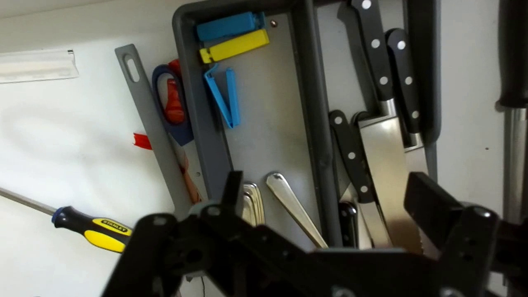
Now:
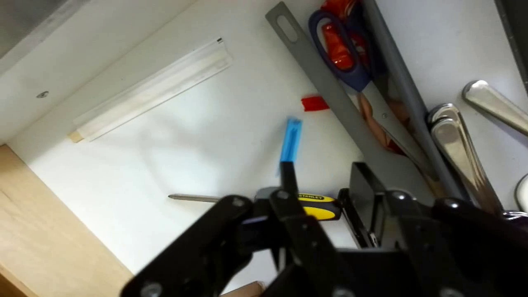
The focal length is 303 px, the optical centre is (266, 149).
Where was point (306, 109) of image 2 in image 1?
[135, 143]
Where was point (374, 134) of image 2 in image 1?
[187, 187]
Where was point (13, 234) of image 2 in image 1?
out of view
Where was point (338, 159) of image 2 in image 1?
[154, 199]
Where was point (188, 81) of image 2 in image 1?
[27, 74]
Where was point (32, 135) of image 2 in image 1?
out of view
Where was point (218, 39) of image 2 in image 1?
[69, 50]
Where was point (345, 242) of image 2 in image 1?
hidden
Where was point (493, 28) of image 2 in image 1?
[298, 136]
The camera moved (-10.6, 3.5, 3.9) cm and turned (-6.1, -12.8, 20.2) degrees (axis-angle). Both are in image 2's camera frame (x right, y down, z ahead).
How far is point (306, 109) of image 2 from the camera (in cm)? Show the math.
In image 1: (135, 143)
Lens distortion: small
Corrected for the turn = (135, 143) rotated by (6.1, 12.8, -20.2) degrees = (208, 144)
Disparity in x = 208 − 306 = -98 px
Pixels from centre = 208 − 266 = -58 px
Depth = (focal length × move right − pixels from centre × move ahead) ÷ disparity = (303 × (-10.6) − (-58) × 3.9) ÷ (-98) = (-3211.8 − (-226.2)) ÷ (-98) = -2985.6 ÷ (-98) = 30.5 cm
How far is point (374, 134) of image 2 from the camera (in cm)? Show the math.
In image 1: (187, 187)
Lens distortion: small
Corrected for the turn = (187, 187) rotated by (6.1, 12.8, -20.2) degrees = (267, 167)
Disparity in x = 267 − 374 = -107 px
Pixels from centre = 267 − 266 = 1 px
Depth = (focal length × move right − pixels from centre × move ahead) ÷ disparity = (303 × (-10.6) − 1 × 3.9) ÷ (-107) = (-3211.8 − 3.9) ÷ (-107) = -3215.7 ÷ (-107) = 30.1 cm
